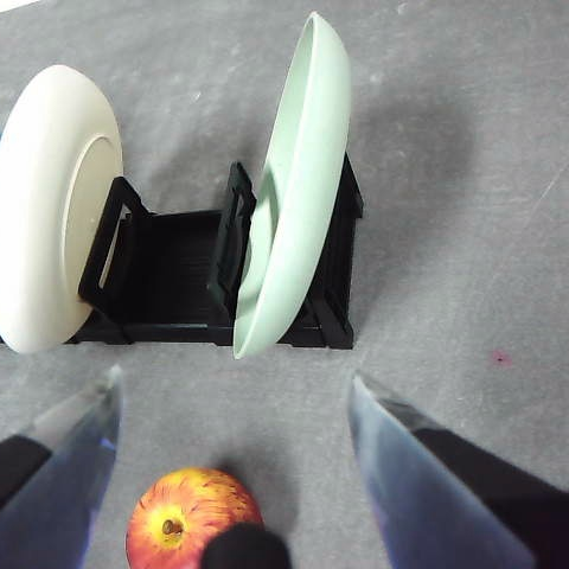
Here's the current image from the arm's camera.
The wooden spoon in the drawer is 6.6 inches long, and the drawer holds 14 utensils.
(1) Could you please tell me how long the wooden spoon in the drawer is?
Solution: The wooden spoon is 6.6 inches long.
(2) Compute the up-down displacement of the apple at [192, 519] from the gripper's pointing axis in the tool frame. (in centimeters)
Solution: 14.3 cm down
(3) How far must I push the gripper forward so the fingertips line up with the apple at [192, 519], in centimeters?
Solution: about 10.0 cm
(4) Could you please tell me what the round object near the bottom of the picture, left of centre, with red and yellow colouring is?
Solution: An apple
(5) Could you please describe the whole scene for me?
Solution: A black rack stands on a grey surface, with a cream dish upright at its left and a pale green dish upright at its right. Below it, a red and yellow apple lies near the bottom edge of the view. Two blurry gripper fingers reach in from the lower left and lower right.
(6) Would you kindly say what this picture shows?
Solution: The picture shows a black rack holding a cream dish and a pale green dish on a grey surface, with a red and yellow apple near the gripper's fingers.
